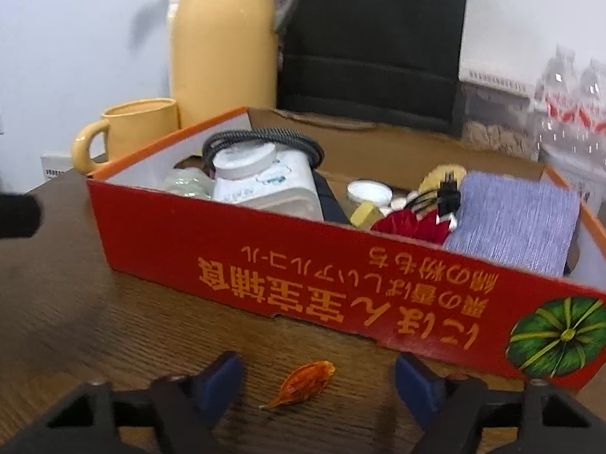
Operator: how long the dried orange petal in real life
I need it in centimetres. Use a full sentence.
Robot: The estimated length of the dried orange petal is 4.0cm.
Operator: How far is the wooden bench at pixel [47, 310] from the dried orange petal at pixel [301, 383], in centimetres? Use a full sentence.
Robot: Going straight from the wooden bench to the dried orange petal covers 17.8cm.
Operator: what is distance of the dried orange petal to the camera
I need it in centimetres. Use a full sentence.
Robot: The dried orange petal sits 16.2cm from the camera.
